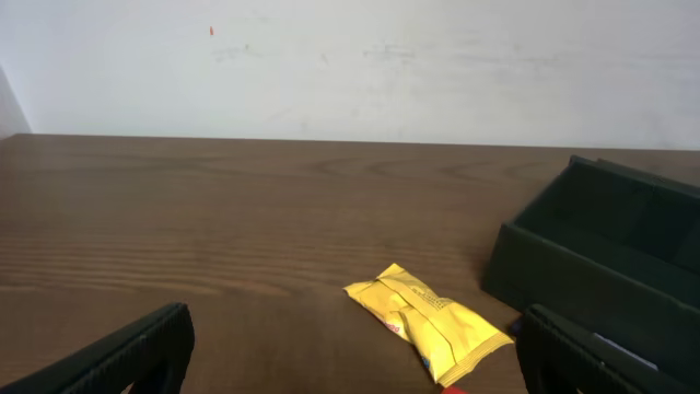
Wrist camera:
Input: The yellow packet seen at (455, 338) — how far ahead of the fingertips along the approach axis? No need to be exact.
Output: 11 cm
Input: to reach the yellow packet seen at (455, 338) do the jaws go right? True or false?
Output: True
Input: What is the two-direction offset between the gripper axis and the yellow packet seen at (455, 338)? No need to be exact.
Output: Right 7 cm, down 13 cm
